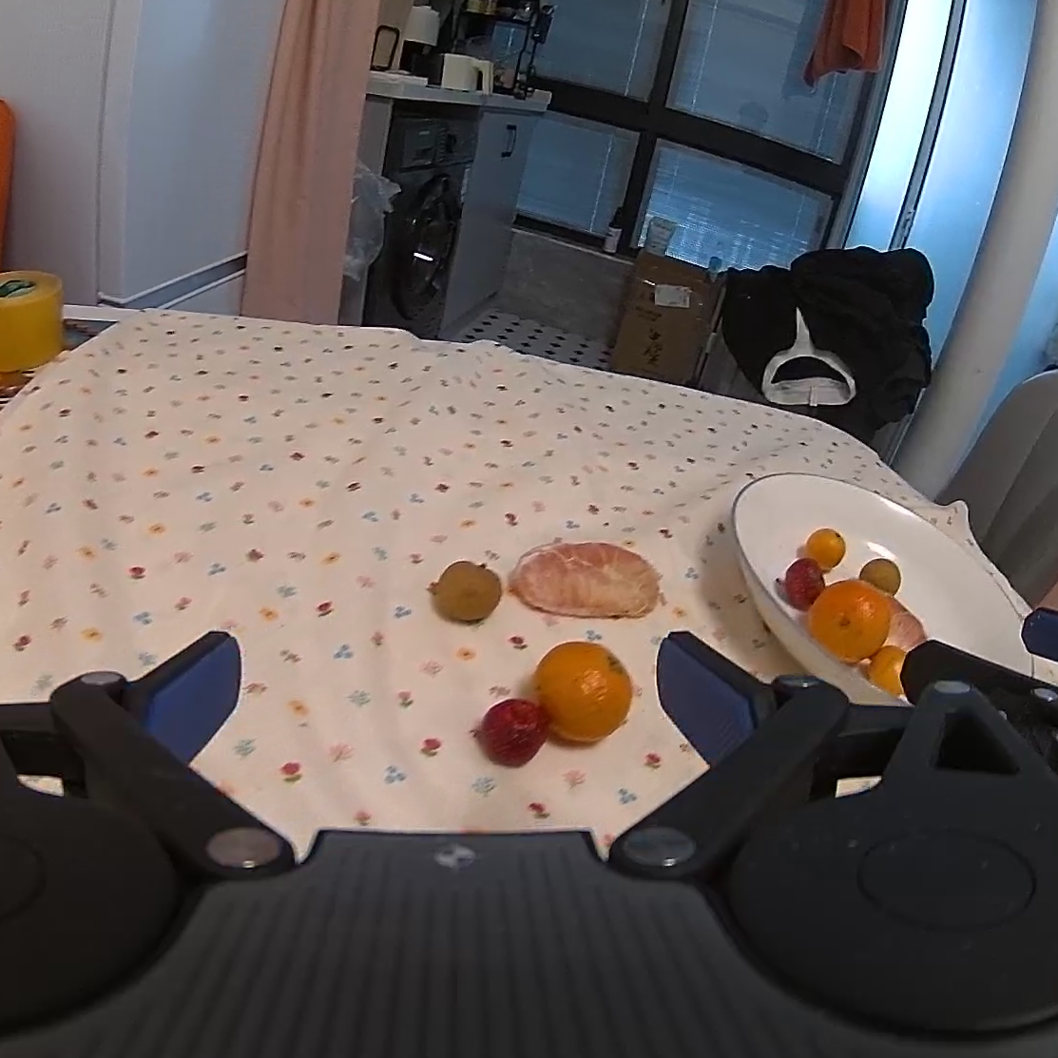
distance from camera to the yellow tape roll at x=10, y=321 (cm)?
Approximately 40.4 centimetres
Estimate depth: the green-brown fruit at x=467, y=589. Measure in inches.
Approximately 11.7 inches
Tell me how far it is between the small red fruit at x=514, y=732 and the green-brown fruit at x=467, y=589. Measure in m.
Approximately 0.073 metres
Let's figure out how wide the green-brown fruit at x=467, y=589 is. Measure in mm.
Approximately 28 millimetres
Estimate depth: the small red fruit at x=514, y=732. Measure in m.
Approximately 0.242 metres
